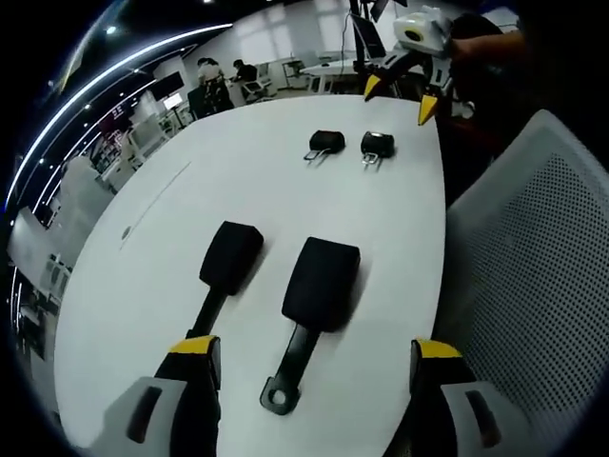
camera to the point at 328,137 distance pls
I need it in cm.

30.2

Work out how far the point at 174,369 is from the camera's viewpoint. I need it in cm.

6.1

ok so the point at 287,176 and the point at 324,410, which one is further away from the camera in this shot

point at 287,176

